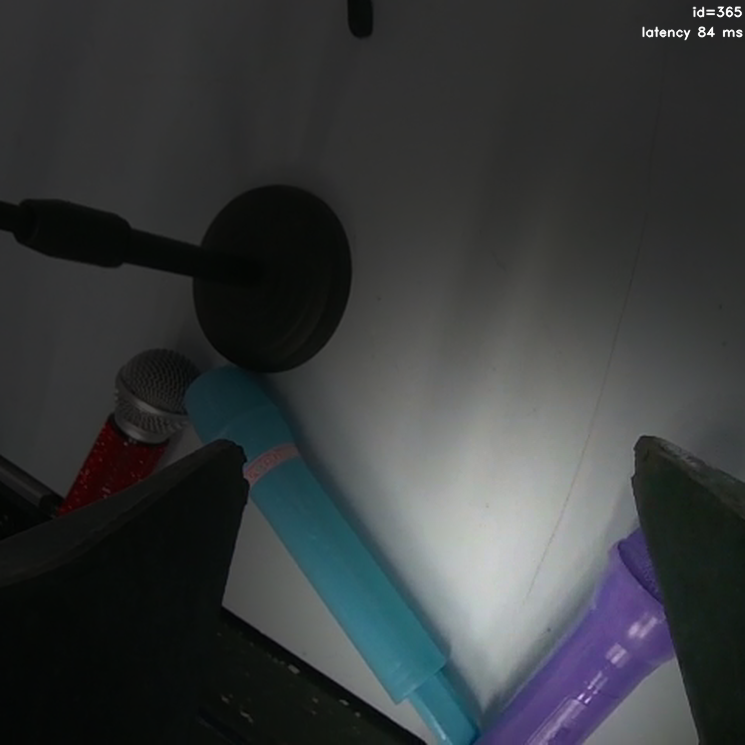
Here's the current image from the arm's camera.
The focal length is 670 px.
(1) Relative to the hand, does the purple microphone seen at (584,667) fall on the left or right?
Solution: Right
